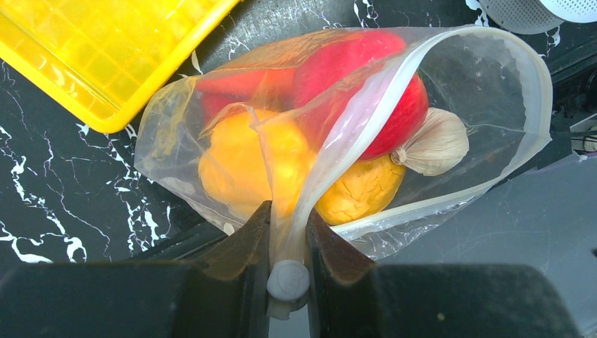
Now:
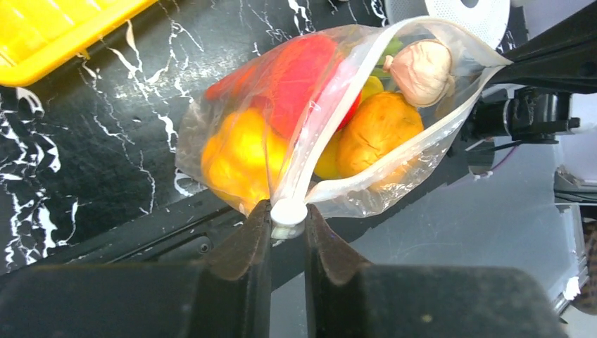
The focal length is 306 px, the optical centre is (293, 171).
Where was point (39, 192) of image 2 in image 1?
[143, 199]
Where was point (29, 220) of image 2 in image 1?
[139, 220]
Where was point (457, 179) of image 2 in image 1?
[552, 163]
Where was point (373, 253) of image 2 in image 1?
[436, 242]
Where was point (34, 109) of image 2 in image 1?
[130, 136]
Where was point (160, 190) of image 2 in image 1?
hidden
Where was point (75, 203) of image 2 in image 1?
[168, 206]
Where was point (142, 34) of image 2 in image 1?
[207, 52]
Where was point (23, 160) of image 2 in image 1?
[129, 176]
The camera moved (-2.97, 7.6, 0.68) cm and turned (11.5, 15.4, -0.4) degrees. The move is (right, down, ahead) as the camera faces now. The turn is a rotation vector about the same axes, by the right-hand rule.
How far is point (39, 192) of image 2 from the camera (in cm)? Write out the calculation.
Same point in image 1: (143, 199)
Lens distortion: small
Corrected for the turn = (143, 199) rotated by (-11.5, -15.4, 0.4) degrees = (11, 274)
Disparity in y = 274 - 192 = 82 px
Pixels from centre = 274 - 171 = 103 px
Depth = (focal length · move down - pixels from centre · move ahead) / disparity = (306 · 7.6 - 103 · 0.68) / 82 = (2325.6 - 70.04) / 82 = 2255.56 / 82 = 27.5 cm
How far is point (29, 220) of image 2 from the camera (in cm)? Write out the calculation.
Same point in image 1: (139, 220)
Lens distortion: small
Corrected for the turn = (139, 220) rotated by (-11.5, -15.4, 0.4) degrees = (0, 303)
Disparity in y = 303 - 220 = 83 px
Pixels from centre = 303 - 171 = 132 px
Depth = (focal length · move down - pixels from centre · move ahead) / disparity = (306 · 7.6 - 132 · 0.68) / 83 = (2325.6 - 89.76) / 83 = 2235.84 / 83 = 26.9 cm
